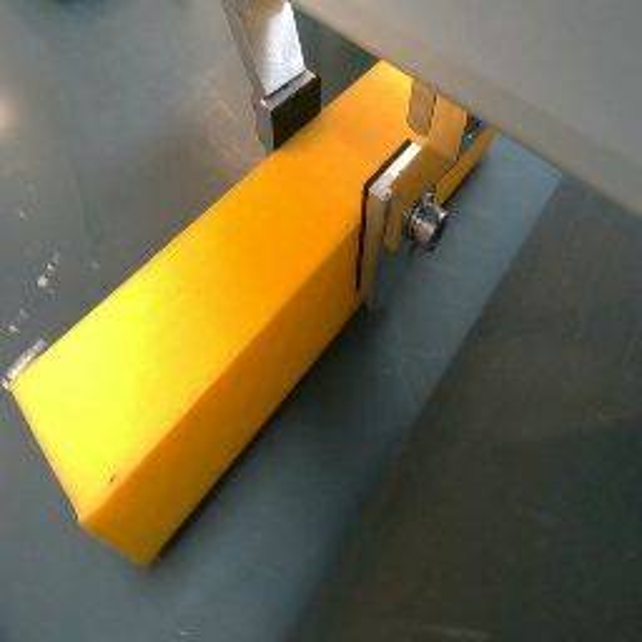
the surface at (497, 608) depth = 8 cm
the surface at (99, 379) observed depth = 9 cm
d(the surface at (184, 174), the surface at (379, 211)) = 11 cm
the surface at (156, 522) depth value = 10 cm
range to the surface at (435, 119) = 10 cm
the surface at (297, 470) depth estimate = 13 cm
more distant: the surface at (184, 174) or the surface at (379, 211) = the surface at (184, 174)
